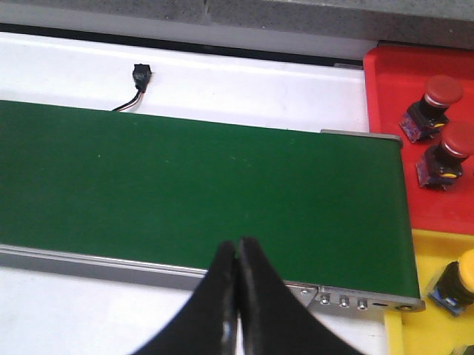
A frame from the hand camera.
Query: What's the distance between the gripper's fingertips and the yellow button located at (466, 260), in millimetres? Leave out the unit.
Result: 247
Query: Tell me whether the yellow tray located at (430, 332) sits left of the fingers. True or false?
Result: false
Query: I want to touch the red button located at (445, 90). How should I move, in my own frame, in millimetres? Leave out the unit. Use signs: + is right and down and forward.
Result: +208, -15, +280
Query: What's the forward offset of the yellow tray located at (430, 332) from the fingertips along the tool axis, in millimetres? Leave out the unit.
Result: 156
Query: How far across, left or right, is the glossy green conveyor belt located at (132, 186) from the jaws, in millimetres? Leave out the unit. Positive means right.
Result: -96
Query: Which one, up or down in the camera frame, makes the tool point straight at the yellow tray located at (430, 332)?
Result: down
Query: Along the gripper's pointing direction, how far is the fingertip plane from the glossy green conveyor belt located at (132, 186), in millimetres? Leave out the unit.
Result: 200
